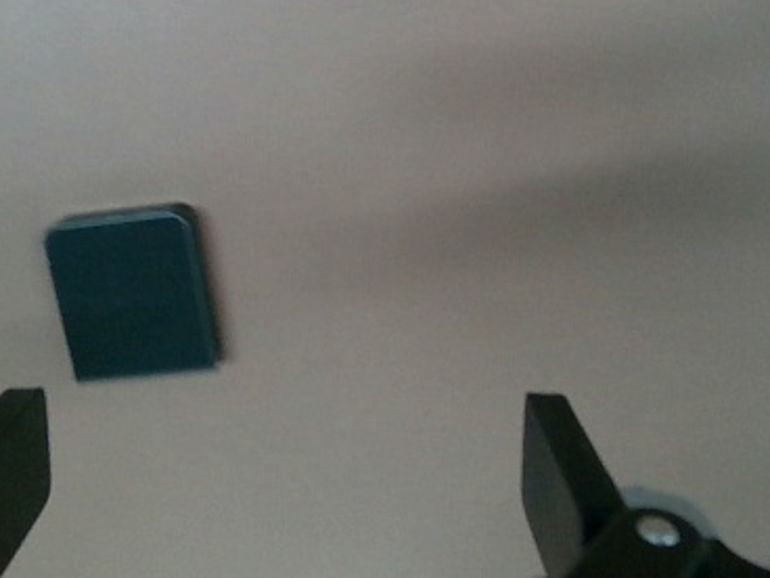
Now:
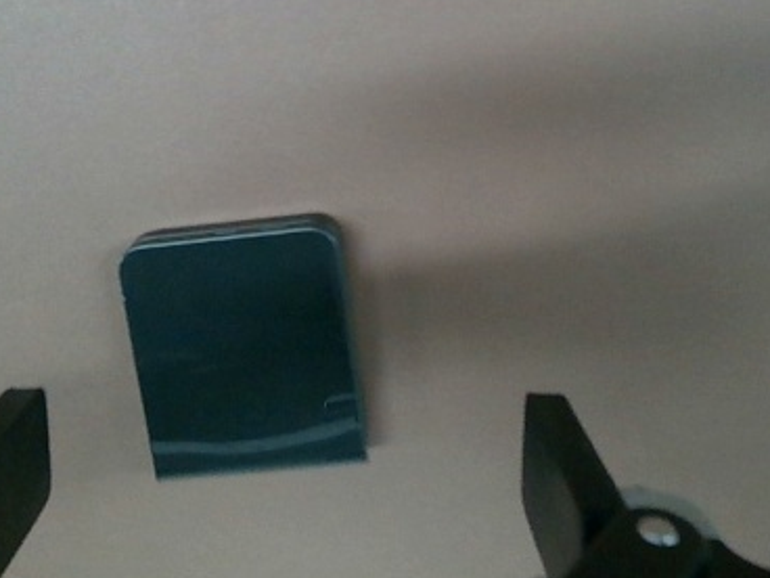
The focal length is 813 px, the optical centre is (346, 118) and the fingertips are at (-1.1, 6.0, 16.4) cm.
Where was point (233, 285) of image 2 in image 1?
[121, 255]
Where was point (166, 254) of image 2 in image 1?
[76, 233]
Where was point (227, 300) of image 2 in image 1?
[118, 265]
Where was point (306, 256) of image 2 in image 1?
[168, 236]
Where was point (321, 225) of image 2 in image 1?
[179, 212]
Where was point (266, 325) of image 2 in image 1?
[145, 282]
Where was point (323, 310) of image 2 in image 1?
[181, 271]
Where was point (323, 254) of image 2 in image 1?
[178, 234]
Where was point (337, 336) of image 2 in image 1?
[190, 292]
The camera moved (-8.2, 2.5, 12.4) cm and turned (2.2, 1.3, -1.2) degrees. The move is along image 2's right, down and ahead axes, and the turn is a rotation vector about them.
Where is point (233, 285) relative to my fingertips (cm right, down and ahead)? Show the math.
Same point in image 1: (121, 255)
Lens distortion: small
With the camera's turn undone = (121, 255) rotated by (-2.2, -1.3, 1.2) degrees = (96, 283)
Parallax in x = 96 - 233 = -137 px
Pixels from centre = 96 - 346 = -250 px
Depth = (focal length × move right - pixels from centre × move ahead) / parallax = (813 × (-8.2) - (-250) × 12.4) / (-137) = (-6666.6 - (-3100)) / (-137) = -3566.6 / (-137) = 26.0 cm
Right of the camera = (x - centre x) × depth / focal length = (233 - 346) × 26.0 / 813 = -3.6 cm
Down from the camera = (y - centre y) × depth / focal length = (285 - 118) × 26.0 / 813 = 5.3 cm
Offset = (right, down, depth) - fingertips = (-3.6, 5.3, 26.0) - (-1.1, 6.0, 16.4) = (-2.5, -0.7, 9.6) cm
Between the fingers? no
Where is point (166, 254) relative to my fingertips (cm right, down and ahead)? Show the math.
Same point in image 1: (76, 233)
Lens distortion: small
With the camera's turn undone = (76, 233) rotated by (-2.2, -1.3, 1.2) degrees = (51, 260)
Parallax in x = 51 - 166 = -115 px
Pixels from centre = 51 - 346 = -295 px
Depth = (focal length × move right - pixels from centre × move ahead) / parallax = (813 × (-8.2) - (-295) × 12.4) / (-115) = (-6666.6 - (-3658)) / (-115) = -3008.6 / (-115) = 26.2 cm
Right of the camera = (x - centre x) × depth / focal length = (166 - 346) × 26.2 / 813 = -5.8 cm
Down from the camera = (y - centre y) × depth / focal length = (254 - 118) × 26.2 / 813 = 4.4 cm
Offset = (right, down, depth) - fingertips = (-5.8, 4.4, 26.2) - (-1.1, 6.0, 16.4) = (-4.7, -1.6, 9.8) cm
Between the fingers? no
